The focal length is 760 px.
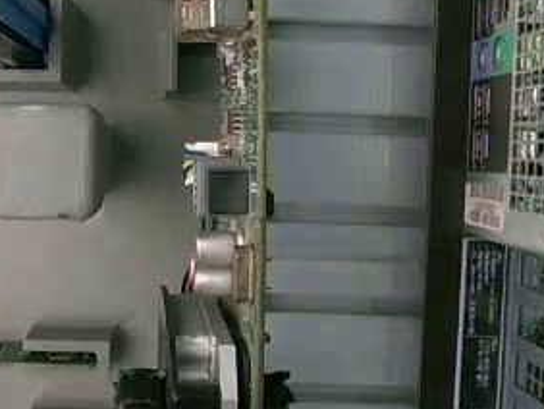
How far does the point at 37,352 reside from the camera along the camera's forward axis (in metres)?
0.304

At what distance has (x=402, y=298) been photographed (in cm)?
34.7

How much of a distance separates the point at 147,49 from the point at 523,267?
17.9 cm

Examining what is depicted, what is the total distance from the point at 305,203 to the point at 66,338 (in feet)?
0.386

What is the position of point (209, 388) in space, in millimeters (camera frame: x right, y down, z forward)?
(-11, 31, 129)

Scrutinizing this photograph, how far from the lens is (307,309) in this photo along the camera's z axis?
1.124ft

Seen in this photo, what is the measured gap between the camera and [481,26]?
1.035ft

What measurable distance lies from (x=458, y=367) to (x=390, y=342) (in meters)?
0.030

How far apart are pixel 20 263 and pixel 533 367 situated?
0.212 metres

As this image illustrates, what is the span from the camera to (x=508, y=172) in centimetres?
29.1

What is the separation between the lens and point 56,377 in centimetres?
32.2

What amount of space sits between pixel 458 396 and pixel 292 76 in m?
0.153

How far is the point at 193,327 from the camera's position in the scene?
142 mm

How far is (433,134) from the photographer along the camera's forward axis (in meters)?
0.326

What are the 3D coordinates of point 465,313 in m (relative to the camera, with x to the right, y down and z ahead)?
(0.079, 0.045, 0.333)

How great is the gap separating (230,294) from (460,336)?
0.207 metres

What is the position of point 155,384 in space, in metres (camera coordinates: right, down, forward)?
(-0.022, 0.034, 0.143)

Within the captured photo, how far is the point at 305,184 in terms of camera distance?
0.338m
